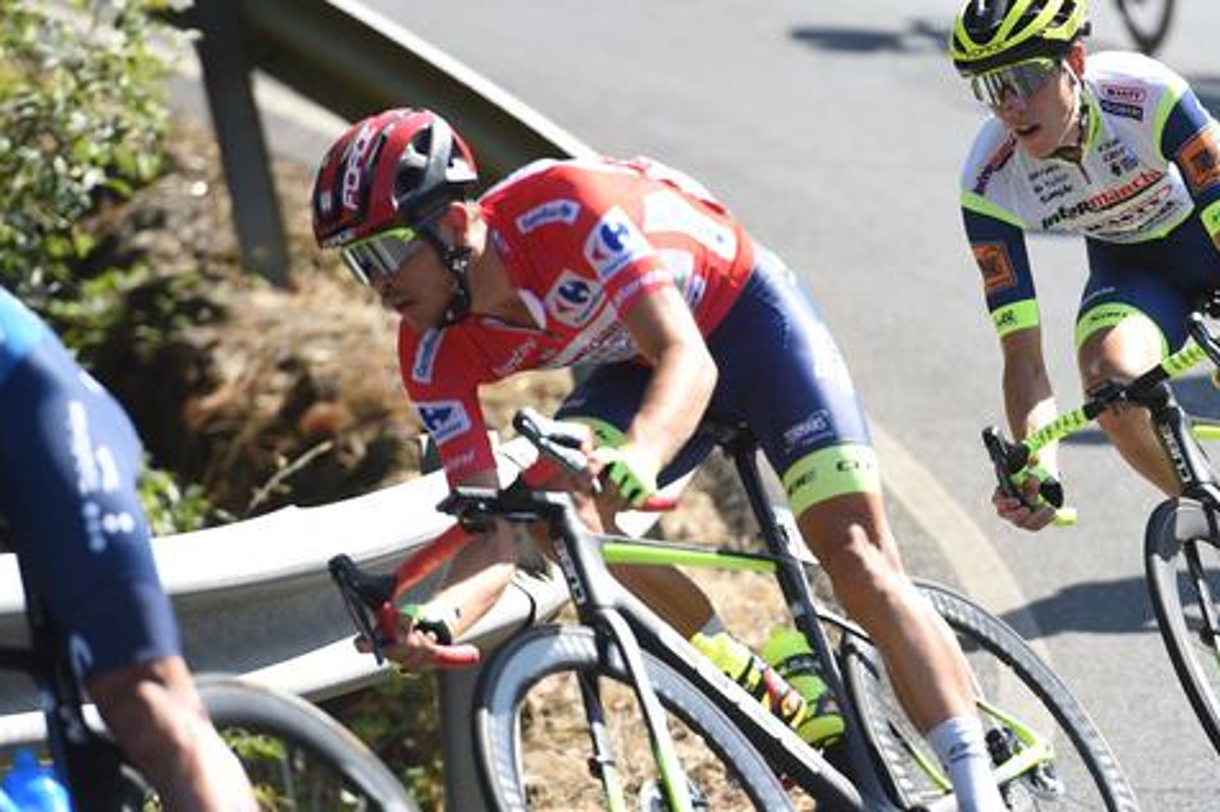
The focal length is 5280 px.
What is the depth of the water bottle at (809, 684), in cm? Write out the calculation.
Edge pixels: (775, 628), (831, 745)
Physical span ≈ 29.2 cm
Apparent span = √((831 - 775)² + (745 - 628)²) = 130 px
Depth = focal length · physical span / apparent span = 5280 · 29.2 / 130 = 1186.0 cm
